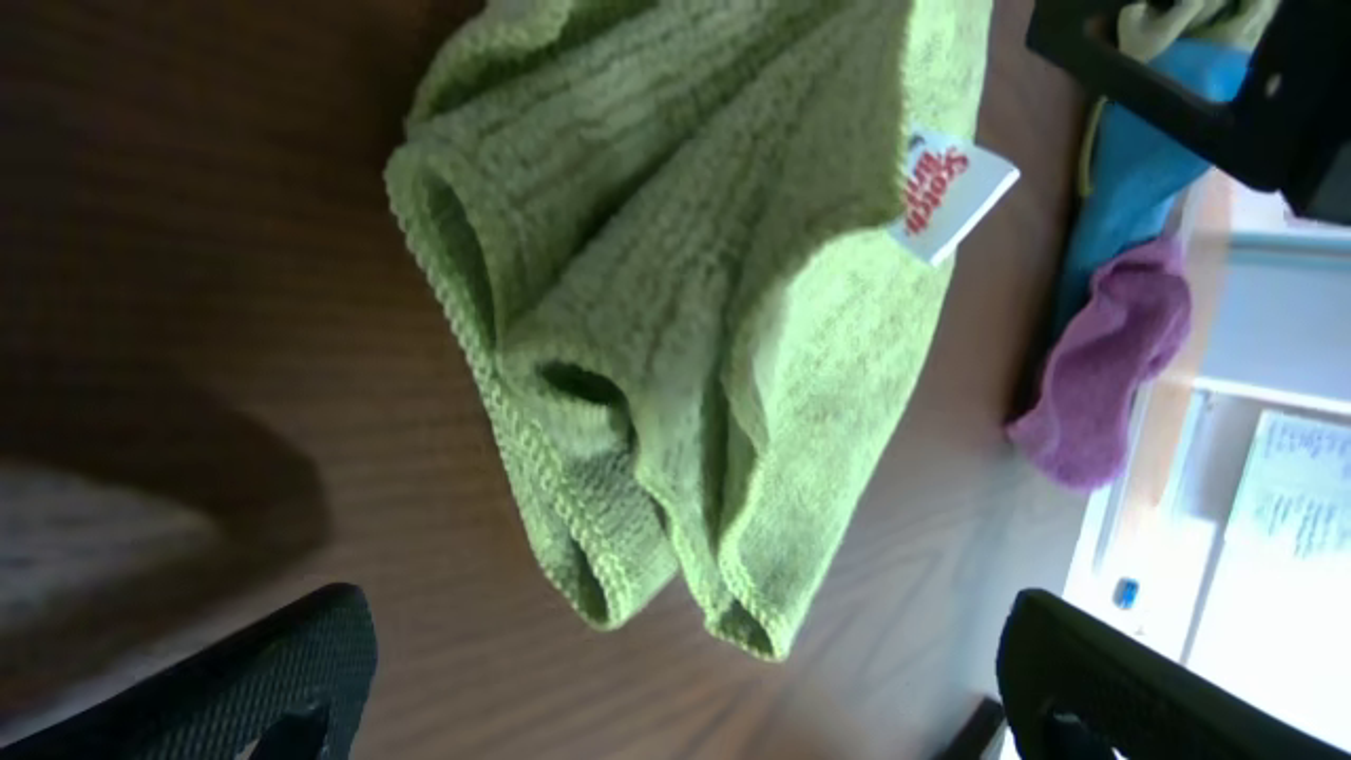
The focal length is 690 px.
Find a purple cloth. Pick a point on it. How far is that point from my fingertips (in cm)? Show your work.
Where the fingertips would meet: at (673, 624), depth: about 9.5 cm
Purple cloth: at (1124, 336), depth: about 43.8 cm
Forward = object depth - fingertip depth = 43.8 - 9.5 = 34.3 cm
Right of the fingertips: about 28.7 cm
Down from the fingertips: about -6.3 cm
Total distance = sqrt(forward^2 + right^2 + down^2) = sqrt(34.3^2 + 28.7^2 + (-6.3)^2) = 45.2 cm
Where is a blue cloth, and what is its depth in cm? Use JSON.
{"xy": [1143, 169], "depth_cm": 40.4}
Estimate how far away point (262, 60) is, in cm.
8.6
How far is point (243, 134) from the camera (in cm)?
8.6
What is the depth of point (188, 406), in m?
0.09
